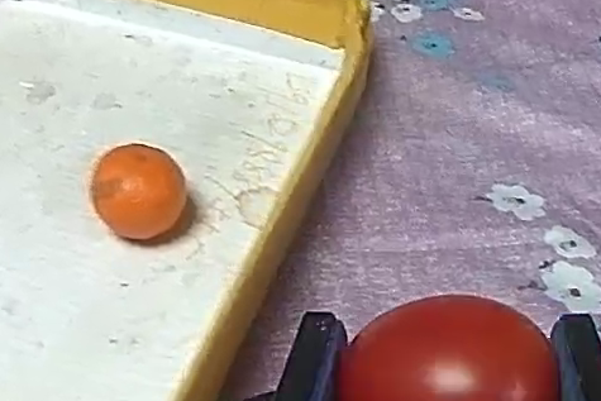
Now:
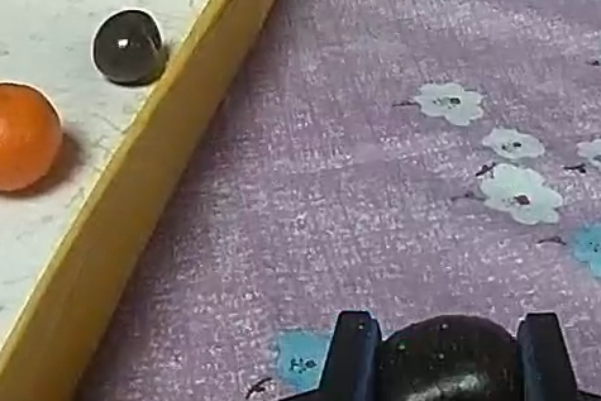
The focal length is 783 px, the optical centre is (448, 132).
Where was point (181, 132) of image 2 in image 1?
[295, 208]
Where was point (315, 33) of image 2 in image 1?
[399, 125]
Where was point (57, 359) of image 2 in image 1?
[207, 394]
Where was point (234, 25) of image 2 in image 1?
[340, 117]
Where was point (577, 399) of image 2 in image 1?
on the gripper
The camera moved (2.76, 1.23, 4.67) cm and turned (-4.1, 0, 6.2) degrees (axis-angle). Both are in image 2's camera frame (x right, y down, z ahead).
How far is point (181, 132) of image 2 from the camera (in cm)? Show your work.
In image 1: (295, 208)
Lens distortion: too large to triangulate
Depth by eye ≈ 21.1 cm
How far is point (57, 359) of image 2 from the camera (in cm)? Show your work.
In image 1: (207, 394)
Lens distortion: too large to triangulate
Depth by eye ≈ 14.7 cm
